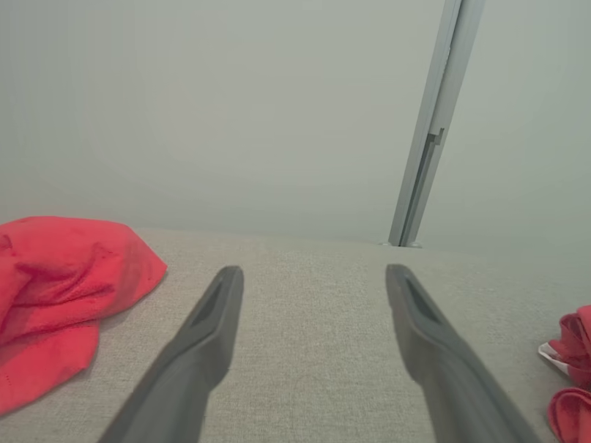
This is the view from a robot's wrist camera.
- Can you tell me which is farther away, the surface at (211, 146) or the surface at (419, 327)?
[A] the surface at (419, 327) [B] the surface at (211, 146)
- B
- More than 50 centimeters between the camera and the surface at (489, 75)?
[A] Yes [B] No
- A
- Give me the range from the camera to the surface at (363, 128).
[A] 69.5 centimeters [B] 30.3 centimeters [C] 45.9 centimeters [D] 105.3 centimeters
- A
